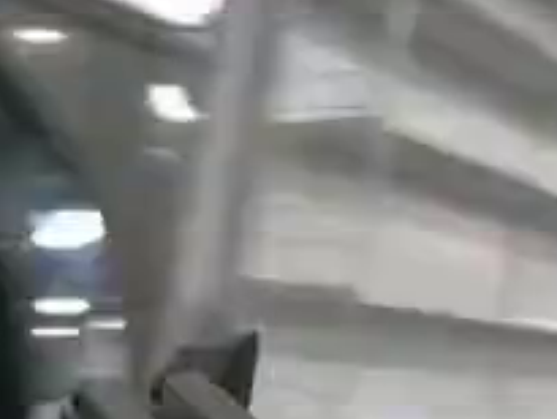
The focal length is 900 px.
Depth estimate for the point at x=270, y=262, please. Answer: around 6.4 ft
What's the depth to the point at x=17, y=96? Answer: around 2.1 ft
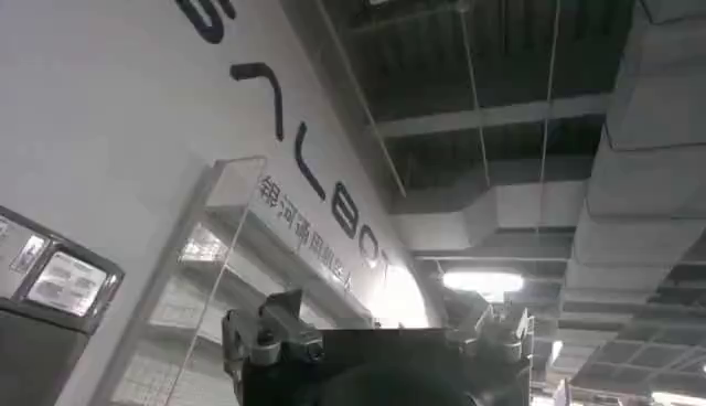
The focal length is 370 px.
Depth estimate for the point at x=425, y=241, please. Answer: around 18.0 ft
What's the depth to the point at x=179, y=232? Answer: around 6.4 ft
